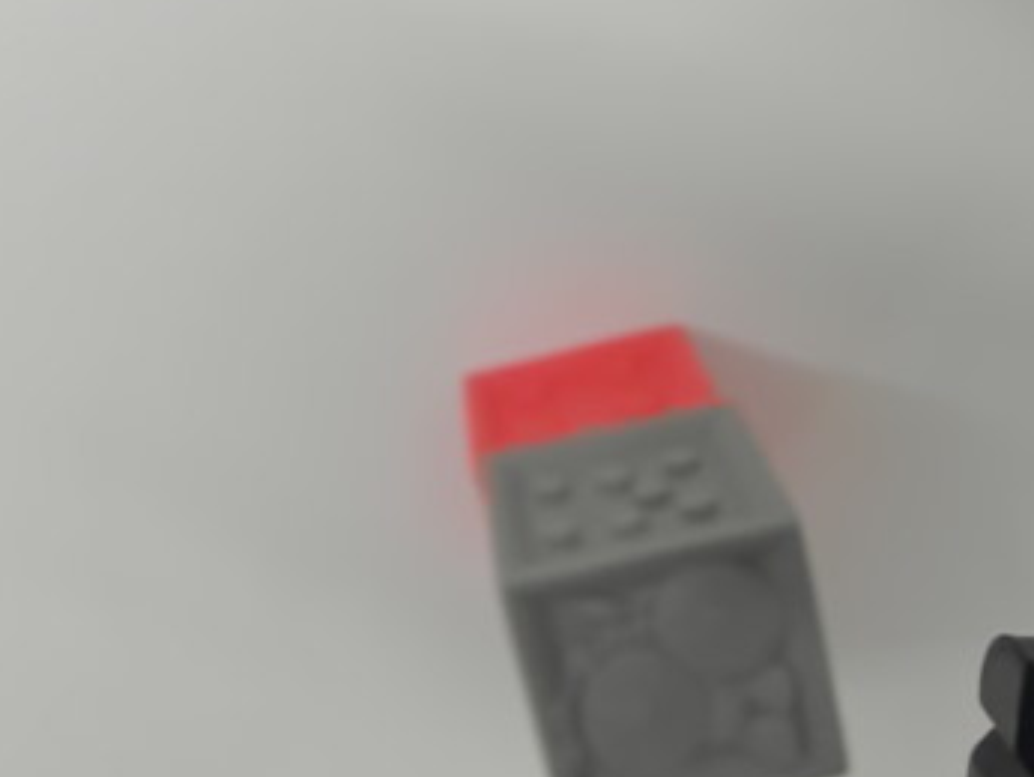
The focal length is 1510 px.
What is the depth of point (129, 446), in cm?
36.9
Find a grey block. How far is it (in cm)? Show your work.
Position in the image: (655, 572)
Edge pixels: (518, 647), (810, 582)
Span in pixels = √((810 − 518)² + (647 − 582)²) = 299 px
Actual span ≈ 5.2 cm
Distance from the camera = focal length × actual span ÷ span in pixels = 1510 × 5.2 ÷ 299 = 26.3 cm
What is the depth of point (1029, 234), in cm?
35.5
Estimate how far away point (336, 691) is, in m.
0.389
